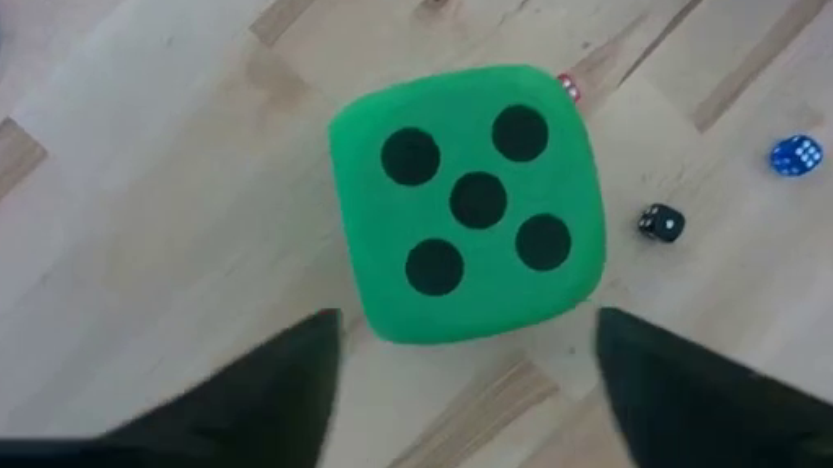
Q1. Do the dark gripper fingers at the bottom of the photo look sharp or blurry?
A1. They look blurry.

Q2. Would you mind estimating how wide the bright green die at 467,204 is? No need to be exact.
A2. 75 mm.

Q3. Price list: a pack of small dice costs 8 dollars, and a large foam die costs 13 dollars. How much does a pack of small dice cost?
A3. A pack of small dice costs 8 dollars.

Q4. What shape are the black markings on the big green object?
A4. The black markings are round dots.

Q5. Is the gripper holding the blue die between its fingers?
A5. No, it isn't.

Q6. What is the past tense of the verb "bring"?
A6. Brought.

